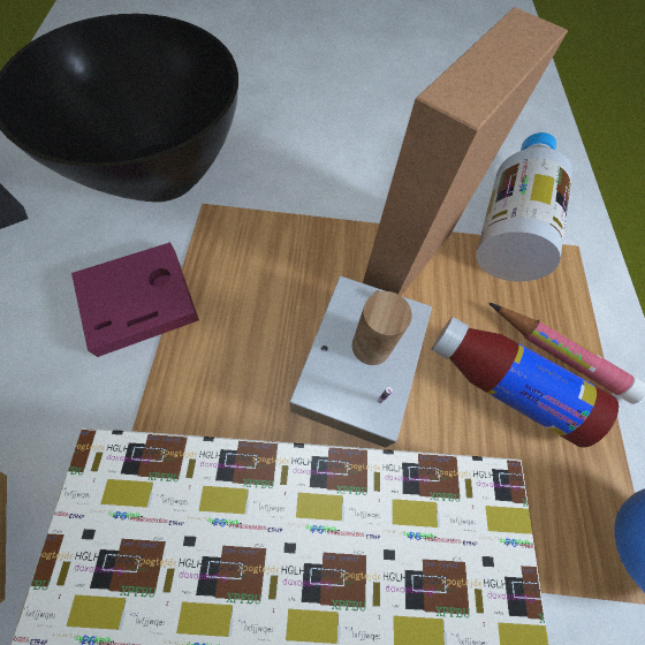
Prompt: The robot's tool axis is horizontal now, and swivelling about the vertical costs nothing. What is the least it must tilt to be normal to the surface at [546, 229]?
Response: 78°

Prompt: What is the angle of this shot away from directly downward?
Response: 24°

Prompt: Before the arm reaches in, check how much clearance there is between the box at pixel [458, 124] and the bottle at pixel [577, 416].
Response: 43 mm

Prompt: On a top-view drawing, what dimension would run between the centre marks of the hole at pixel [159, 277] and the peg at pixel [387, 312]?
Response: 177 mm

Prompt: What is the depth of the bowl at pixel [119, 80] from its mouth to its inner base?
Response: 86 mm

